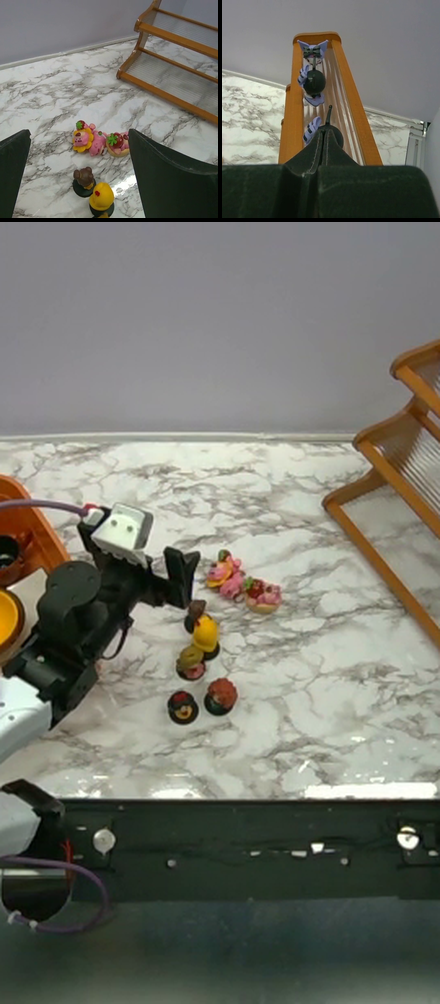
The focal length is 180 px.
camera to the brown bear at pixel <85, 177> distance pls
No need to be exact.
31 cm

